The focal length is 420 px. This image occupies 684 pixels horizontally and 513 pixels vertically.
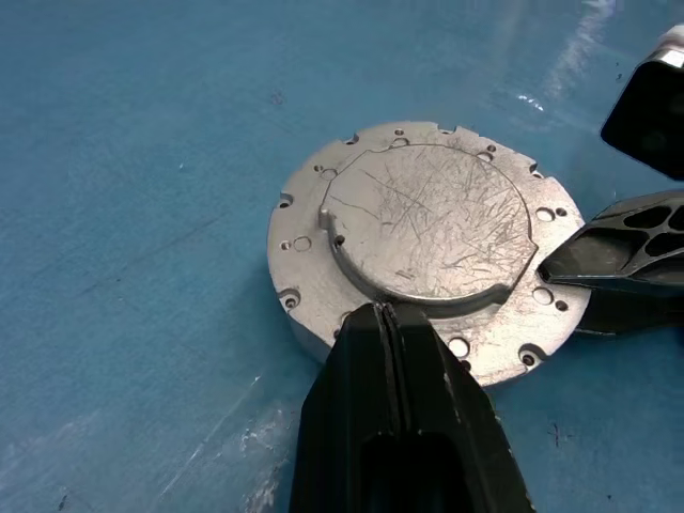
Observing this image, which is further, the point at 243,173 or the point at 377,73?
the point at 377,73

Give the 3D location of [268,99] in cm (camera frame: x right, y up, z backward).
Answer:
(-3.8, 8.2, -21.4)

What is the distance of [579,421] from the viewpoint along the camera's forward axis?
0.14 m

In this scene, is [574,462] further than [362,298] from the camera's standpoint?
Yes

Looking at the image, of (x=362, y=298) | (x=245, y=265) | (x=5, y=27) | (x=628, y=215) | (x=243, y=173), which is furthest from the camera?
(x=5, y=27)

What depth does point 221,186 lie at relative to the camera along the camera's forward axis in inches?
6.92

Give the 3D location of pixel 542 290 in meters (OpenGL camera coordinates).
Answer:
(0.052, -0.008, -0.110)

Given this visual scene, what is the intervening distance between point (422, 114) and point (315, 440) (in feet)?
0.67

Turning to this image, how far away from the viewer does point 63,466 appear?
110 mm

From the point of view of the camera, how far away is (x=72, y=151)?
176 millimetres

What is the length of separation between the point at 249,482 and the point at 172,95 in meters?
0.18

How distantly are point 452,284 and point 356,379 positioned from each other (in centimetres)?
4.5

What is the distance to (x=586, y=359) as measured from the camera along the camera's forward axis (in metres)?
0.15

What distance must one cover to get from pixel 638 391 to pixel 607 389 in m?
0.01

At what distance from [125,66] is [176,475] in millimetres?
201

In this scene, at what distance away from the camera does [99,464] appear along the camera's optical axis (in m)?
0.11

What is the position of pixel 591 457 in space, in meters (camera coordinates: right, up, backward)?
(0.079, -0.063, -0.132)

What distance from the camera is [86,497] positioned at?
10.6 centimetres

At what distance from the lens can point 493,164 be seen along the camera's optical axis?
0.429 ft

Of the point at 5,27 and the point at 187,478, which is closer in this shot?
the point at 187,478

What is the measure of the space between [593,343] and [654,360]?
0.03 m

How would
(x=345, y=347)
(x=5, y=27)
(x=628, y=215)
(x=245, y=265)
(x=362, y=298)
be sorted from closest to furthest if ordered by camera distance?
(x=345, y=347) → (x=362, y=298) → (x=628, y=215) → (x=245, y=265) → (x=5, y=27)

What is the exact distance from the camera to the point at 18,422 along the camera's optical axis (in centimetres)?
11.4
